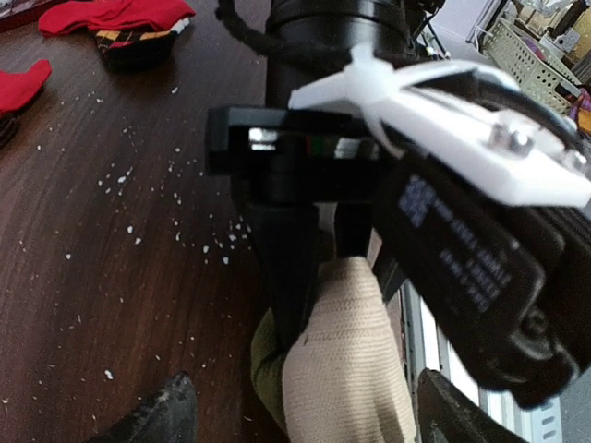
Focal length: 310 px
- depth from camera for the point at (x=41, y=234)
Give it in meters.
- 0.145 meters
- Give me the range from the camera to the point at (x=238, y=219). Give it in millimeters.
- 183 millimeters
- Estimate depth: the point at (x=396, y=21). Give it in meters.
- 0.093 meters
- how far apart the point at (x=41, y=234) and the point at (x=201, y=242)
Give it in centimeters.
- 10.7 centimeters
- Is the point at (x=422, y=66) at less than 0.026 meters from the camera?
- No
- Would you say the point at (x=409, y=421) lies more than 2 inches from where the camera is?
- Yes
